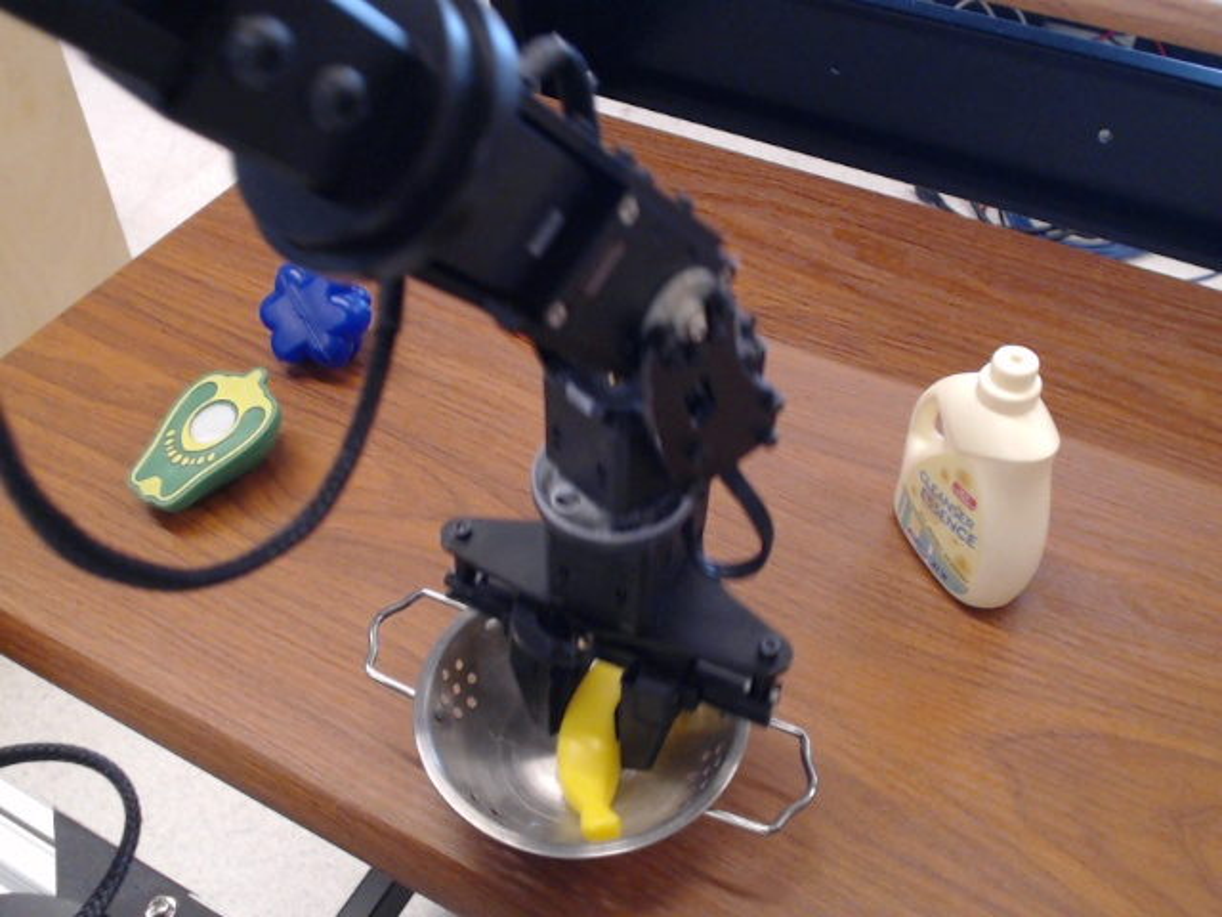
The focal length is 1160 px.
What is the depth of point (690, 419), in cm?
24.5
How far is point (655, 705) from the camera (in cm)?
31.4
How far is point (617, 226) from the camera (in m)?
0.200
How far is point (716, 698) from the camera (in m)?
0.316
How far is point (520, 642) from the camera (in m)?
0.323
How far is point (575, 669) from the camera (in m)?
0.356
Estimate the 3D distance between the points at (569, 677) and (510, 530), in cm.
5.6
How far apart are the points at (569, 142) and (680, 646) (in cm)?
15.1
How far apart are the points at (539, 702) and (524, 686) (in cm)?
0.7
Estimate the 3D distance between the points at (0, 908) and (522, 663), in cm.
13.8
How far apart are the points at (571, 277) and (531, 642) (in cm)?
14.7
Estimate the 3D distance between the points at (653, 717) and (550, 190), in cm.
17.2
